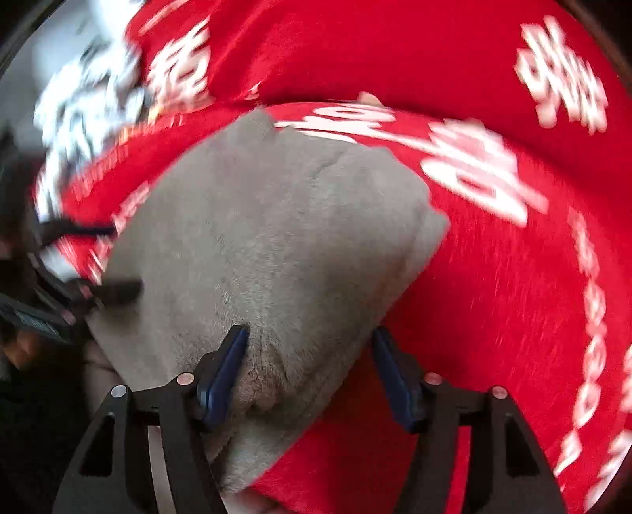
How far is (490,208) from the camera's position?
180 mm

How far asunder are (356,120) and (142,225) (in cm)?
31.6

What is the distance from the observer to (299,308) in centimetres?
11.2

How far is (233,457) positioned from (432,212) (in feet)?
0.647

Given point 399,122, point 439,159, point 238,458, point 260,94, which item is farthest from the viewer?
point 260,94

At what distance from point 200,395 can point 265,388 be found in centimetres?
3.8

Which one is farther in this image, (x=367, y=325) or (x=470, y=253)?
(x=470, y=253)

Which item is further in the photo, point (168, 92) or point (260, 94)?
point (168, 92)

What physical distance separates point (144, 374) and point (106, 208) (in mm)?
398

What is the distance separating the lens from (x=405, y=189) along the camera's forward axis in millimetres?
142

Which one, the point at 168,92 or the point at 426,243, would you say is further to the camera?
the point at 168,92

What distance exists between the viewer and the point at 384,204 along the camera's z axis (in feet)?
0.450

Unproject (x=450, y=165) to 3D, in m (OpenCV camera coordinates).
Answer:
(0.148, -0.101, 0.226)

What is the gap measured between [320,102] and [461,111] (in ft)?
0.883

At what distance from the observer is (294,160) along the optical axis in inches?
7.23

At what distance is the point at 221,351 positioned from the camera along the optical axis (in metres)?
0.089

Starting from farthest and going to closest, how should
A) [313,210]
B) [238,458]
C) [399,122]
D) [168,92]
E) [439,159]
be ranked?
1. [168,92]
2. [399,122]
3. [439,159]
4. [313,210]
5. [238,458]

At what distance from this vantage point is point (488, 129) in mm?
290

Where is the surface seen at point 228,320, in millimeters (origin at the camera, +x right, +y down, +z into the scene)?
(-44, 32, 115)

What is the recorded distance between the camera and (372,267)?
0.121m

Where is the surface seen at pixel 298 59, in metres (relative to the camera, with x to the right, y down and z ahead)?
(-0.029, -0.367, 0.342)

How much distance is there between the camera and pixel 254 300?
11.6 cm

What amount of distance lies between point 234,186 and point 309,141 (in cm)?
8.3
